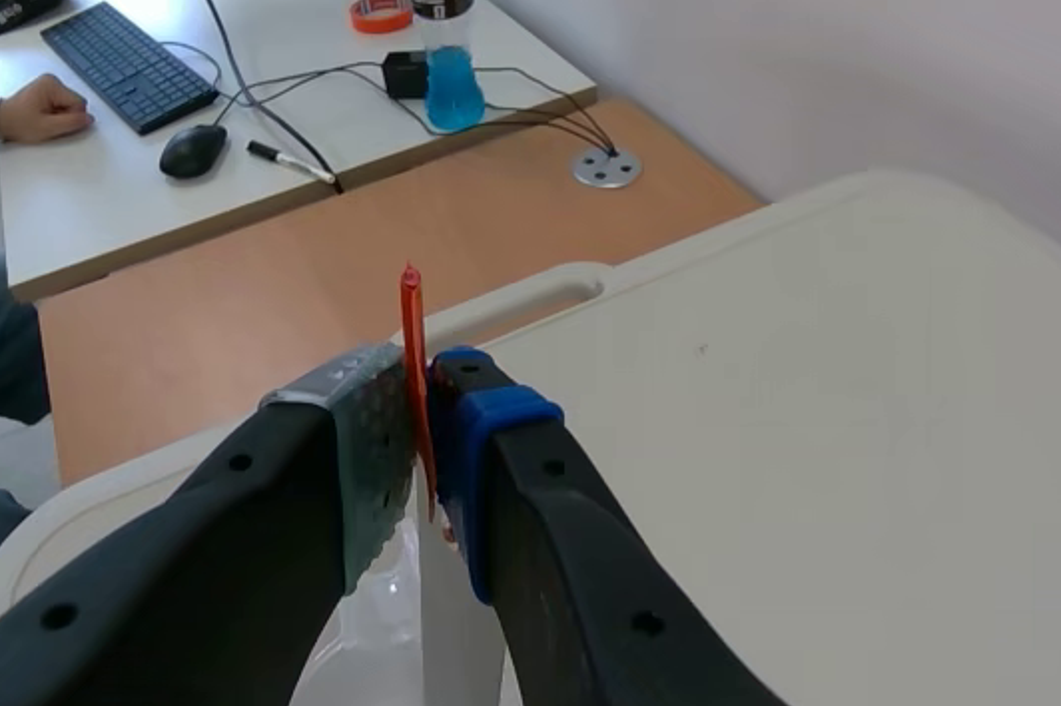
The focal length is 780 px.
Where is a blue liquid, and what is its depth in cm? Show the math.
Pixel: (455, 102)
Edge pixels: (455, 46), (455, 130)
Span in the image = 130 - 46 = 84 px
Physical span ≈ 9.1 cm
Distance from the camera = focal length · physical span / span in the image = 780 · 9.1 / 84 = 84.5 cm
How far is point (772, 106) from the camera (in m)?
0.730
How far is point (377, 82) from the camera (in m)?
0.989
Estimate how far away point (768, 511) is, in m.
0.314
